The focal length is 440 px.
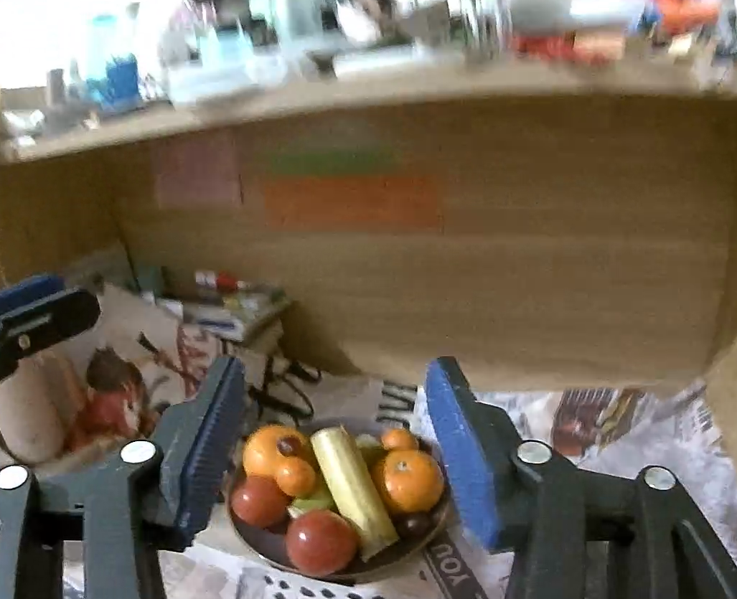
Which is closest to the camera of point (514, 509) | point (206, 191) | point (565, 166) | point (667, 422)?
point (514, 509)

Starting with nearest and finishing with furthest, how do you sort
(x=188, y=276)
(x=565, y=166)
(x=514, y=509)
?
(x=514, y=509) < (x=565, y=166) < (x=188, y=276)

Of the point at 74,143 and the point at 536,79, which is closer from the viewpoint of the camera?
the point at 536,79

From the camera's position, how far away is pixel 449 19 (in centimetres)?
18.0

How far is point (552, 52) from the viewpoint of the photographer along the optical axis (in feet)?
0.578

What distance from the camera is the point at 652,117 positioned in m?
0.332

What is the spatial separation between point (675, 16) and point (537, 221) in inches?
10.15

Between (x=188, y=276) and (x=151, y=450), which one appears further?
(x=188, y=276)

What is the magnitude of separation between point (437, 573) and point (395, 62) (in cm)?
34.6

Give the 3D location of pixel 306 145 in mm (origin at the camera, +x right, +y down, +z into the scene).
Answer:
(-67, -168, 458)

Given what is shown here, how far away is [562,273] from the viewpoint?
1.383ft

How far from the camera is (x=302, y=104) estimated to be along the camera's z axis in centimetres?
22.4

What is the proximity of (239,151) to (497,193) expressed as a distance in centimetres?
29.8

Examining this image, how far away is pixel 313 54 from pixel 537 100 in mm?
249

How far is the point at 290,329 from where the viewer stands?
0.550m

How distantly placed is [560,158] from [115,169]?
1.919 ft

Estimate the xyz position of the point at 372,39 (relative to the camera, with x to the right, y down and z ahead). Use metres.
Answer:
(0.005, -0.149, 0.223)

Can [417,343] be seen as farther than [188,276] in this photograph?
No

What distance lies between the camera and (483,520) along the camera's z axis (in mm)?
71

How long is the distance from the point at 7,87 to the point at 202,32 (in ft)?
0.949

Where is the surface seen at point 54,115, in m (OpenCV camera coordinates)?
(-0.295, -0.168, 0.312)

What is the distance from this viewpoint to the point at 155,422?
452mm

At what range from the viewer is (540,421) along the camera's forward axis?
0.462 m
